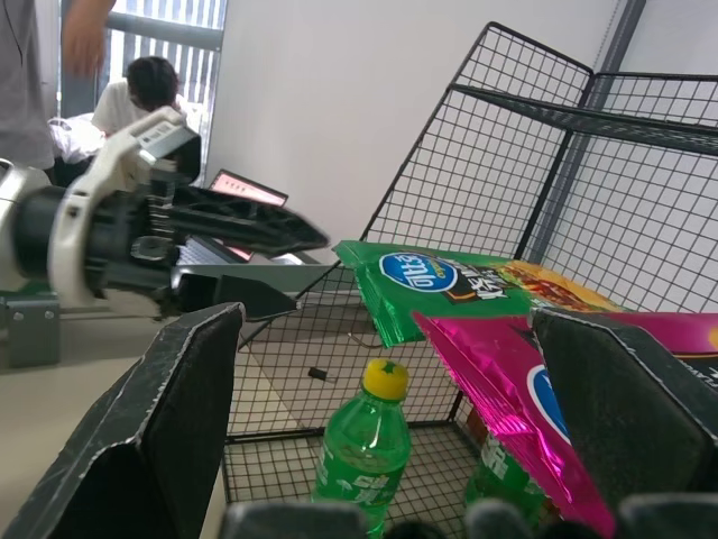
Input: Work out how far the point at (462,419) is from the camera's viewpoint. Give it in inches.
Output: Approximately 19.4 in.
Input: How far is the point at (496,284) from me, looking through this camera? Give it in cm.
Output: Approximately 29.0 cm.
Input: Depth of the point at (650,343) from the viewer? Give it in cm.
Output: Approximately 7.3 cm.
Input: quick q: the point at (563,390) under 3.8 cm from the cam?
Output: No.
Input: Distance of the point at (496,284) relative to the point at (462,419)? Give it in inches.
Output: Approximately 10.2 in.
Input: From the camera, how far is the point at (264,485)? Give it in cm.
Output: Approximately 35.5 cm.
